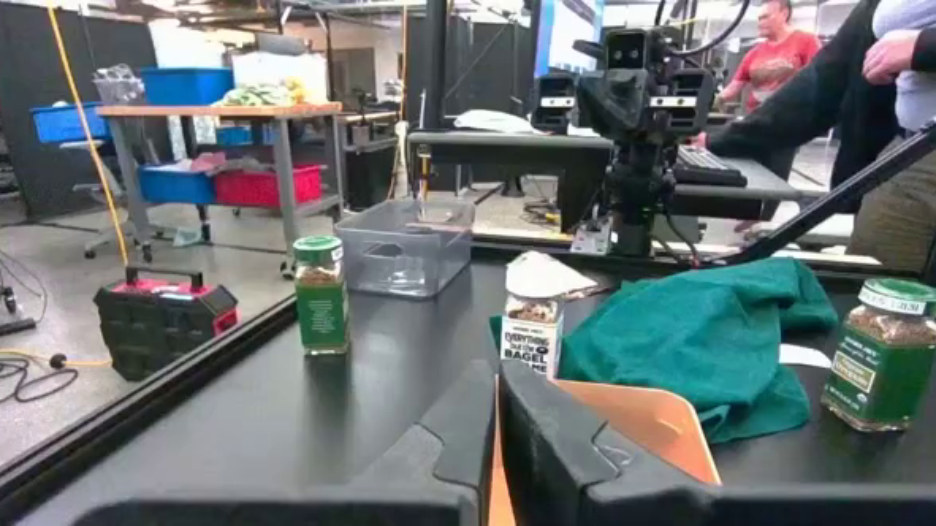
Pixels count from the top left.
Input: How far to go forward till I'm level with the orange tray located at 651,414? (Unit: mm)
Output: Roughly 166 millimeters
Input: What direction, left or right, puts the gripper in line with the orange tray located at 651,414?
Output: Right
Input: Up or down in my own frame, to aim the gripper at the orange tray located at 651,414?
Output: Down
